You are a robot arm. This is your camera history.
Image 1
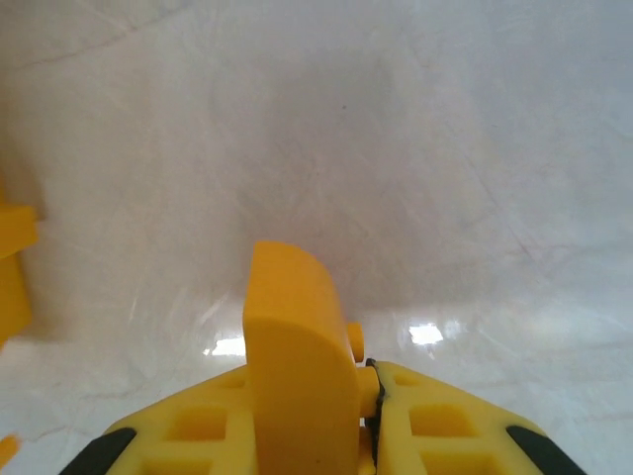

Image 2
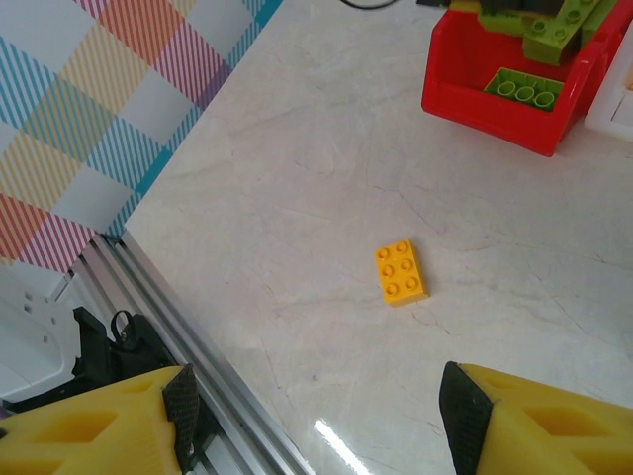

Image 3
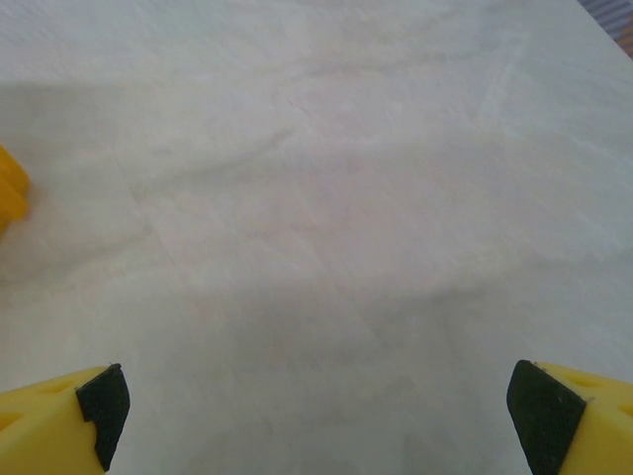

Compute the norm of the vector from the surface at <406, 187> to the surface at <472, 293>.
64mm.

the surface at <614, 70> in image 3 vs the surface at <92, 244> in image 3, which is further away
The surface at <614, 70> in image 3.

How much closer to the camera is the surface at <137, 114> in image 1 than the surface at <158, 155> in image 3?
123mm.

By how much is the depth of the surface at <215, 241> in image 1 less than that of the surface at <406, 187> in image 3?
99mm.

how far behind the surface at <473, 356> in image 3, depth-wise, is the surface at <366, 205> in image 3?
42mm.

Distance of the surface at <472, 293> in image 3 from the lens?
170mm.

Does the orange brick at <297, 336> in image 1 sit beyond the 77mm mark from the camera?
No.

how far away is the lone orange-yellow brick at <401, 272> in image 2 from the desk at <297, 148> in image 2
213mm.

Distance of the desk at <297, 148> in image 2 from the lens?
454mm.

